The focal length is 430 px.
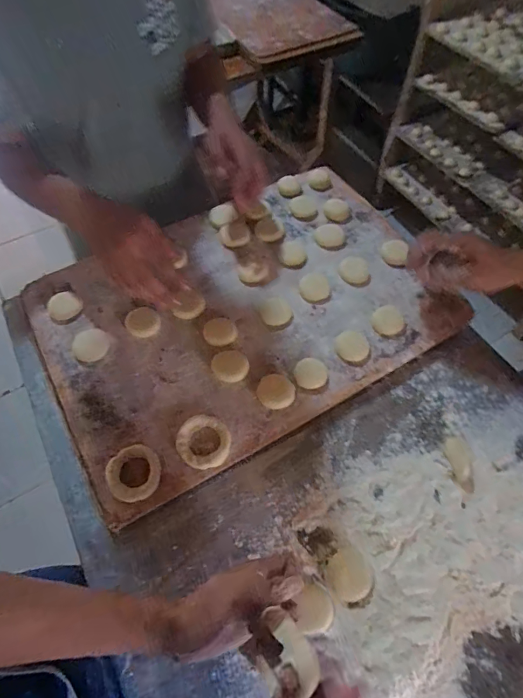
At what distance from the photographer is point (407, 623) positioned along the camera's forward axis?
456 millimetres

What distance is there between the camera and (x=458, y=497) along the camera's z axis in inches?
20.98

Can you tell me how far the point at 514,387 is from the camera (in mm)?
619

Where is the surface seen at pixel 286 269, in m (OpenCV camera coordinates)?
(0.040, -0.128, 0.692)

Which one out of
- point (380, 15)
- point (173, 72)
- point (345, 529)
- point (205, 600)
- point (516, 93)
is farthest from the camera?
point (380, 15)

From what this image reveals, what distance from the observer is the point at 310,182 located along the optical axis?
80.9cm

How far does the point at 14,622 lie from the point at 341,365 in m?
0.459

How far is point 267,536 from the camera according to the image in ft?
1.670

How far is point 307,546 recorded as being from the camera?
1.663 ft

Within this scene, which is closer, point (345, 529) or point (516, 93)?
point (345, 529)

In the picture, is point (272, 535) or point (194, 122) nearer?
point (272, 535)

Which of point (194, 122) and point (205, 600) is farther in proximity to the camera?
point (194, 122)

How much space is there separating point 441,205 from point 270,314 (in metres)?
1.565

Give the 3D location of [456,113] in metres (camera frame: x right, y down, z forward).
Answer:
(0.786, -0.949, 1.718)

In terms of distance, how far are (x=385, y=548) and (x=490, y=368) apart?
31.2 centimetres

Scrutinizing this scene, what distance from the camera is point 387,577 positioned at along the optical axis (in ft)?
1.581

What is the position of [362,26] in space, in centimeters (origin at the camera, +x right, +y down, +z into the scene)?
(48.1, -154.3, 203.7)

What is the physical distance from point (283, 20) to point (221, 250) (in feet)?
4.771

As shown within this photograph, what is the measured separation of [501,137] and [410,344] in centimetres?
136.9

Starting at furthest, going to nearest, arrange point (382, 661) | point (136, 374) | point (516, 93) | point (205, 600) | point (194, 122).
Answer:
point (516, 93) > point (194, 122) > point (136, 374) > point (382, 661) > point (205, 600)

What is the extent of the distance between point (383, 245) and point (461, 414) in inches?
11.97

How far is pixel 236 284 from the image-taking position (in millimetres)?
686

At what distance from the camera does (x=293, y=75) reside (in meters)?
2.322
